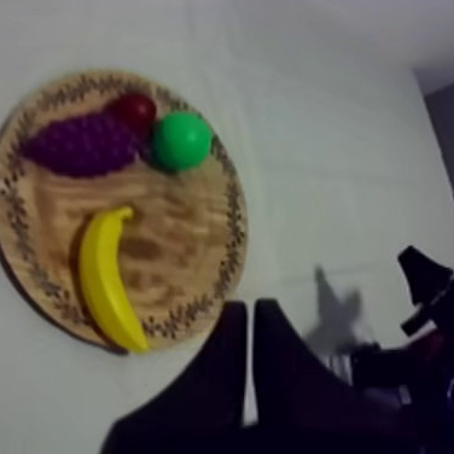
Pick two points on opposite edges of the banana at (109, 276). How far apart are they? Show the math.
Actual size ≈ 13.0 cm
Edges: (102, 213), (117, 344)
Size in the image = √((117 − 102)² + (344 − 213)²) = 132 px
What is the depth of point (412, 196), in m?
1.03
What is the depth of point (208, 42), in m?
0.70
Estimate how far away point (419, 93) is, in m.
1.31
